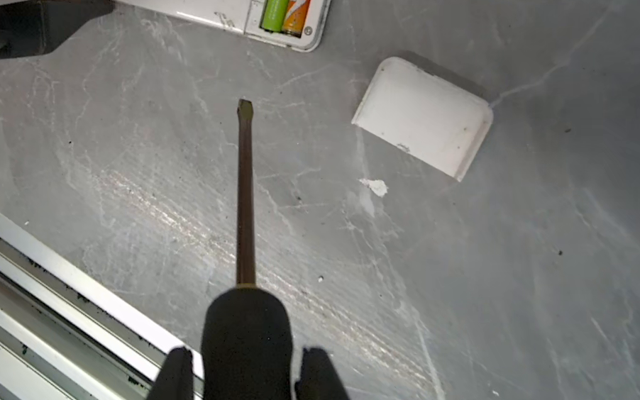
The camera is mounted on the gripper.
(1) Distance of the point at (409, 249) from camera < 46 centimeters?
Solution: yes
(2) How far does the cover located at (421, 116) sit from the point at (409, 249) (cm)? Number only.
Solution: 6.2
(3) quick q: the cover located at (421, 116) under 10 centimeters from the cam?
Solution: no
